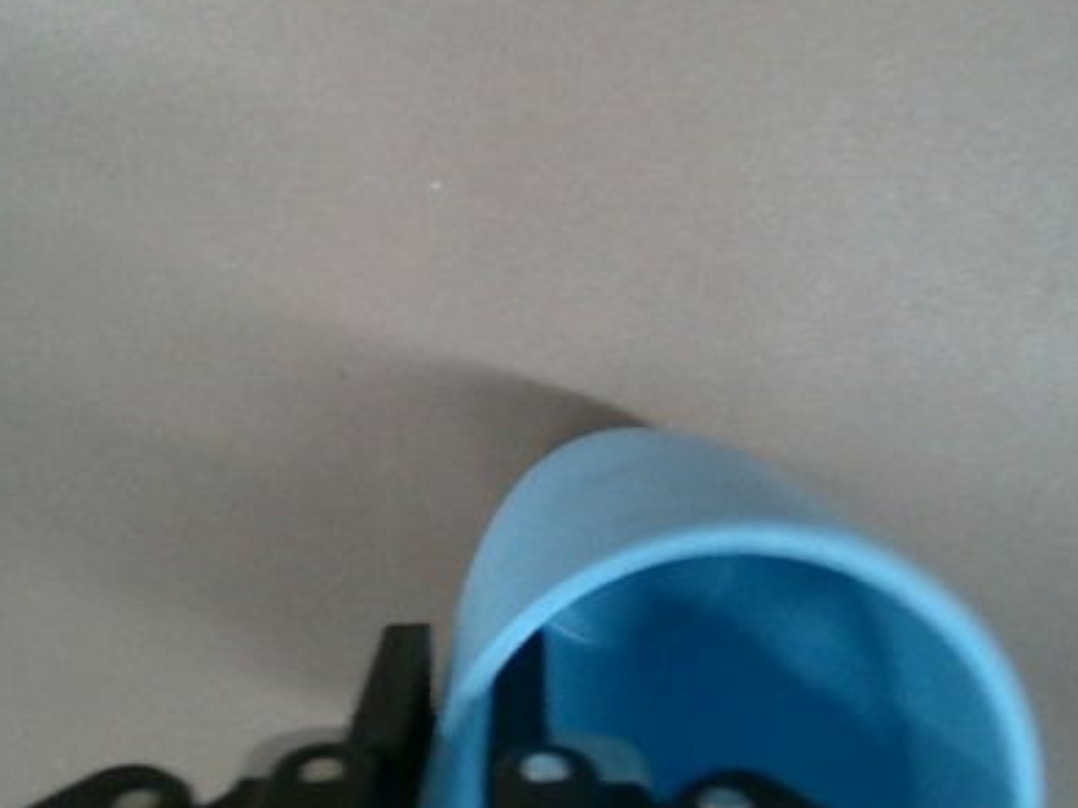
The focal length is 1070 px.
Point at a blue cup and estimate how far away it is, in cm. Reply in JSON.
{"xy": [729, 632], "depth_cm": 21.9}
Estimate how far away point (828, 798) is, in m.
0.172
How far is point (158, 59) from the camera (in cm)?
20.7
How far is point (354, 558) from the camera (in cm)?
22.1
